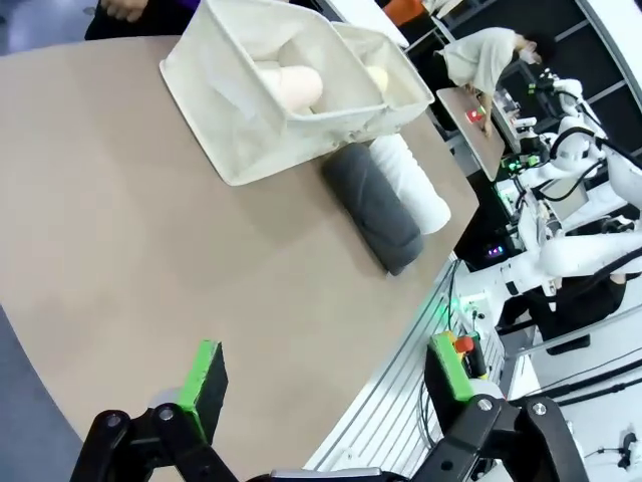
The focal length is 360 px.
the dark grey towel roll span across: 80 millimeters.
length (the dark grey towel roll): 205 millimeters.
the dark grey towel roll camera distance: 556 millimeters.
